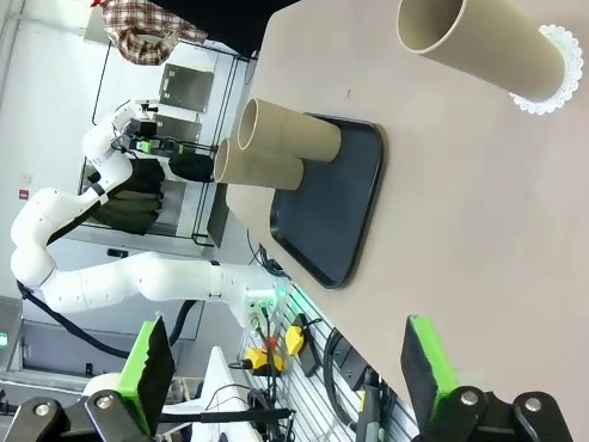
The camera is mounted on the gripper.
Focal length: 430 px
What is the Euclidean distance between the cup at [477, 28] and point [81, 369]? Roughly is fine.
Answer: 5.71 m.
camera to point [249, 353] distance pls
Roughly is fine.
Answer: 1.12 m.
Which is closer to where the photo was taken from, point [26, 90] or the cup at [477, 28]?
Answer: The cup at [477, 28].
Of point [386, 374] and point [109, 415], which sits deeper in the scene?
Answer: Point [386, 374].
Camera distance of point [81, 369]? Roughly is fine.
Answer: 4.81 m.
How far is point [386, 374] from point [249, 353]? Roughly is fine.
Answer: 0.66 m.
